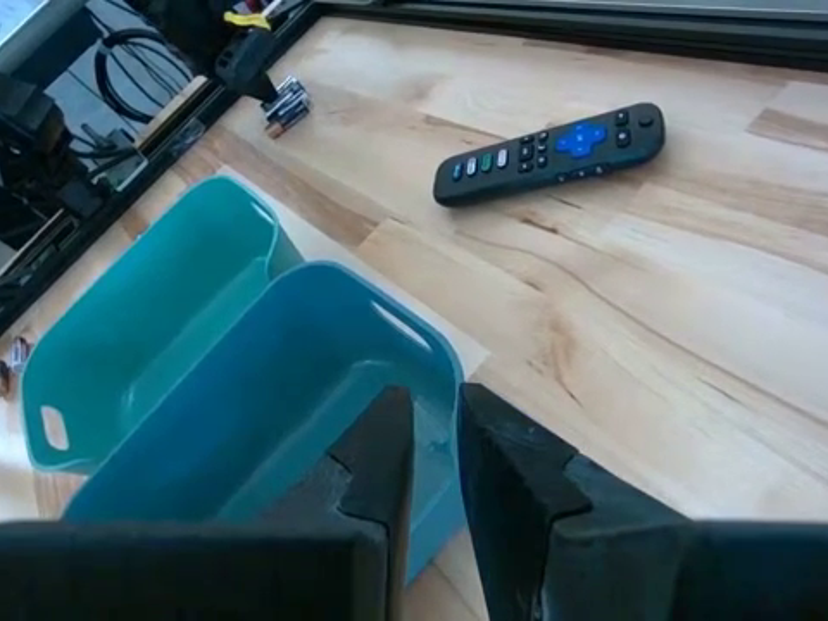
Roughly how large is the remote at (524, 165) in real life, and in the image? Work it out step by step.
Physical size ≈ 13.8 cm
Endpoints: (434, 191), (663, 127)
Size in the image = √((663 - 434)² + (191 - 127)²) = 238 px
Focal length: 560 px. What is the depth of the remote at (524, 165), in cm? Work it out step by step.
Distance = focal length × physical size / size in the image = 560 × 13.8 / 238 = 32.5 cm
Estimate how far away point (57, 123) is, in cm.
60.2
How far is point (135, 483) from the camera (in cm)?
29.6
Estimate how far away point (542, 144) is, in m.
0.343
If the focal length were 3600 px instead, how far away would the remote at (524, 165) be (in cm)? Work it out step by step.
Distance = focal length × physical size / size in the image = 3600 × 13.8 / 238 = 208.7 cm
